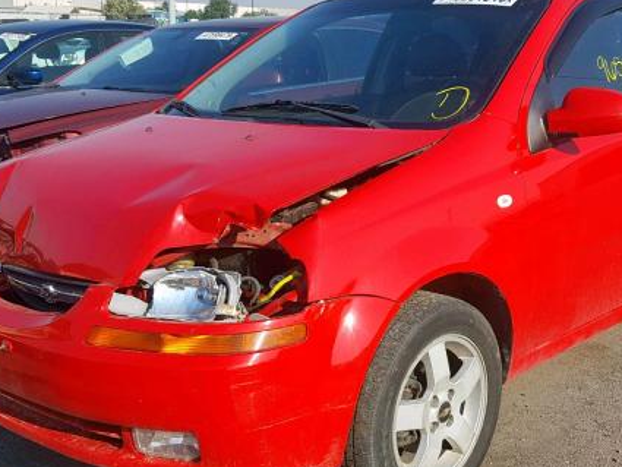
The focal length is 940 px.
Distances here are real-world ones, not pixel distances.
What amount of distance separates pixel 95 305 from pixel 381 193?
35.1 inches

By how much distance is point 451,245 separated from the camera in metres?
2.90

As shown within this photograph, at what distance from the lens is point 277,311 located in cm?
263

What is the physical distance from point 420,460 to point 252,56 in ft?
7.01

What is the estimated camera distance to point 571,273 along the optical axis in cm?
341

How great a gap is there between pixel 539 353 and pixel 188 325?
145 centimetres

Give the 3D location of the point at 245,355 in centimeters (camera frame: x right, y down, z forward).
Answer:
(-18, 32, 253)

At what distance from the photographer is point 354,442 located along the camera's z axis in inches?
108

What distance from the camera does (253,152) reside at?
10.4 feet

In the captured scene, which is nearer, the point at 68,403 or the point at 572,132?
the point at 68,403

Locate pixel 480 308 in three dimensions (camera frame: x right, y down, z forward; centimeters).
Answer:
(58, 25, 320)

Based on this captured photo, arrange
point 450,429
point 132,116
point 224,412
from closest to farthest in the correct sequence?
point 224,412, point 450,429, point 132,116

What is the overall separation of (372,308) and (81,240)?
0.91 m

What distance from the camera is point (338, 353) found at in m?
2.62

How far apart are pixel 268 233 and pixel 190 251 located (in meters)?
0.25

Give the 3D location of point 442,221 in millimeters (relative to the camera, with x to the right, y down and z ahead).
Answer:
(407, -36, 2905)

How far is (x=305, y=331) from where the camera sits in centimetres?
258

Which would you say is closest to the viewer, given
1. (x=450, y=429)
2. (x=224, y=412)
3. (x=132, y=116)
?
(x=224, y=412)

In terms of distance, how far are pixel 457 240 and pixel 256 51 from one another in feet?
5.94

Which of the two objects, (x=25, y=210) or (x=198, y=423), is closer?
(x=198, y=423)

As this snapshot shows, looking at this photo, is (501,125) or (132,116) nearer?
(501,125)

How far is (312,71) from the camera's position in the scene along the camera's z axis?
13.4 ft

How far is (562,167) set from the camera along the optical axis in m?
3.31
